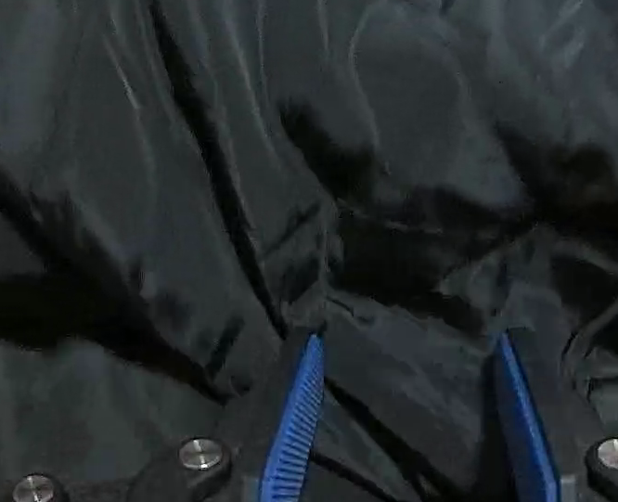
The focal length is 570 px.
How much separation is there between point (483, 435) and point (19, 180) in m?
0.108

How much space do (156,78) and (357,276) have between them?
0.204 ft

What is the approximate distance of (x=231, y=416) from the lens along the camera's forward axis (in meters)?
0.090

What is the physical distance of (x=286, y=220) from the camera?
0.118 meters

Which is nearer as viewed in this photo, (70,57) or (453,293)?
(70,57)

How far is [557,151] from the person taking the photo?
11.6 cm

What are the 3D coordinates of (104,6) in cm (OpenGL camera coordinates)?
(-4.7, 5.2, -11.2)

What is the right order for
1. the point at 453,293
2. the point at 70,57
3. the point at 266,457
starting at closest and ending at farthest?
1. the point at 266,457
2. the point at 70,57
3. the point at 453,293

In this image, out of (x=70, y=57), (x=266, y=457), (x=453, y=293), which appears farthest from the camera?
(x=453, y=293)

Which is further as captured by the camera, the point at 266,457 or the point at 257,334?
the point at 257,334

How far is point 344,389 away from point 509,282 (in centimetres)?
4.7

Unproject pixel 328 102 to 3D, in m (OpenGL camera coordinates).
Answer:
(0.004, 0.030, -0.115)

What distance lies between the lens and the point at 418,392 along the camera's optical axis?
119mm

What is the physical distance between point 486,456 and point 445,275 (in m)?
0.043

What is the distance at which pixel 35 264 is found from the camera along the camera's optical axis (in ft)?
0.363

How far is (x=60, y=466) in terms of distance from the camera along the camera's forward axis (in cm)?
10.6

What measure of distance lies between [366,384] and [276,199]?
44mm

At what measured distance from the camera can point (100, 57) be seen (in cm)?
11.0

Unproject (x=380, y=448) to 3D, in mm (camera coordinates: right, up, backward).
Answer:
(15, -44, -120)

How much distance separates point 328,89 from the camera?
0.115 metres

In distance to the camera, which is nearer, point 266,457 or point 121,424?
point 266,457

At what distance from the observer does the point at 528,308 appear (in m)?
0.129

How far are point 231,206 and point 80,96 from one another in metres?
0.039
